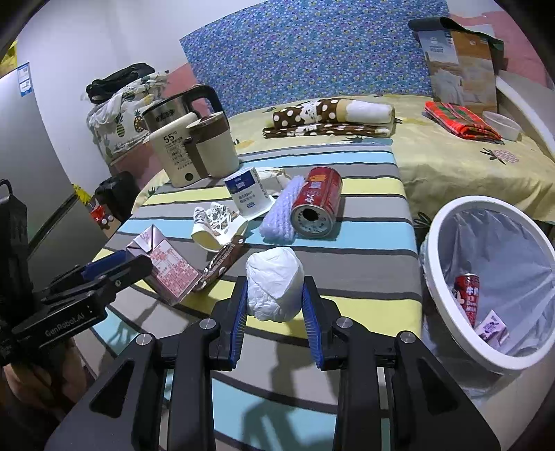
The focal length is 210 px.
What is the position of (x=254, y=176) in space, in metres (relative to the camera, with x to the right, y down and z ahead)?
(-0.023, -0.070, 0.272)

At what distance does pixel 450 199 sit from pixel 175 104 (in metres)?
0.73

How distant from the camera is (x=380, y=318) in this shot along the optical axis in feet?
0.50

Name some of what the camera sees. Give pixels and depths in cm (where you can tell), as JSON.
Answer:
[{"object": "red can", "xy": [316, 204], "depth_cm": 21.3}, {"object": "white trash bin", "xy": [485, 281]}, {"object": "brown wrapper", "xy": [222, 260], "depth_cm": 24.3}, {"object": "crushed patterned paper cup", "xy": [214, 225]}, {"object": "lilac knitted roll", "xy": [281, 211], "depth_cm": 25.5}, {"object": "crumpled white paper ball", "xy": [273, 284], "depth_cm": 10.7}]

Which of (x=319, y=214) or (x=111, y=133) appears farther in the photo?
(x=111, y=133)

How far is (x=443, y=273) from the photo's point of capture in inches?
10.04

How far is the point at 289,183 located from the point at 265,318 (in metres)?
0.22

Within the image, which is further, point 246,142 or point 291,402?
point 246,142

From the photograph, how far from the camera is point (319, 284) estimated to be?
197mm

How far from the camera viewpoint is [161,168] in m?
1.10

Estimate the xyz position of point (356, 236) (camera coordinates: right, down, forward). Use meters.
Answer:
(0.095, 0.007, 0.227)

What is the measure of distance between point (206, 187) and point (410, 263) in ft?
1.32

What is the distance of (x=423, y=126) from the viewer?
23.56 inches

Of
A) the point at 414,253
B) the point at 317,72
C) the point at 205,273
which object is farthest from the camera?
the point at 317,72

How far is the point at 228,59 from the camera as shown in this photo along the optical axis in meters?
1.13

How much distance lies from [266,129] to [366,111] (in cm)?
40.5

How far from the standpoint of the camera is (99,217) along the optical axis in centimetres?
96.0

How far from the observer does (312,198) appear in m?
0.22
